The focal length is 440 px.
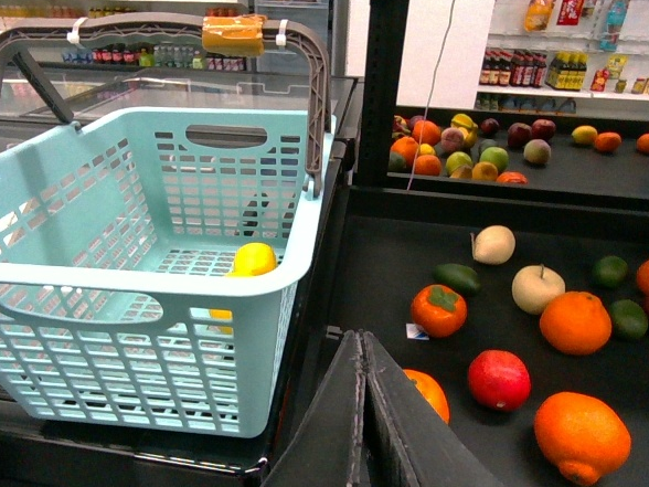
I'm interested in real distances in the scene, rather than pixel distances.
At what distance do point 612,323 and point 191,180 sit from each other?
68.7cm

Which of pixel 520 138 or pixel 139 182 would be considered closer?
pixel 139 182

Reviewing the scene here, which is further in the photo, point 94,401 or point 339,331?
point 339,331

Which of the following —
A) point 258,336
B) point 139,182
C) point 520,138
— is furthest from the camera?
point 520,138

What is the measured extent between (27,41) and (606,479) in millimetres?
711

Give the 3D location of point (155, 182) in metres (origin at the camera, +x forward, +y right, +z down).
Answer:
(0.573, -0.222, -0.079)

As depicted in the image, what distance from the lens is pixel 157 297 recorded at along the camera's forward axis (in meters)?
0.239

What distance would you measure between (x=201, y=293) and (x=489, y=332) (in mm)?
594

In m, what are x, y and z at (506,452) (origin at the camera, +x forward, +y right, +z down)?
(0.514, 0.214, 0.246)

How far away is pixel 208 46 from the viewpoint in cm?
32.6

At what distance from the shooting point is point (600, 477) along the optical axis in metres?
0.496

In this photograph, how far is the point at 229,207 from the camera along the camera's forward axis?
59.0cm

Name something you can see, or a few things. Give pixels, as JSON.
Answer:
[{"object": "basket", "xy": [131, 305]}]

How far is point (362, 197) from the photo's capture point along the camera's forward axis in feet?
3.341

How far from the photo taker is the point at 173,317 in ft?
0.827

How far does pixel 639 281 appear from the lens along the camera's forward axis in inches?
33.15

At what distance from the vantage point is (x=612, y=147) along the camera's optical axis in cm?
150.8

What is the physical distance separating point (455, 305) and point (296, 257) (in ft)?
1.580
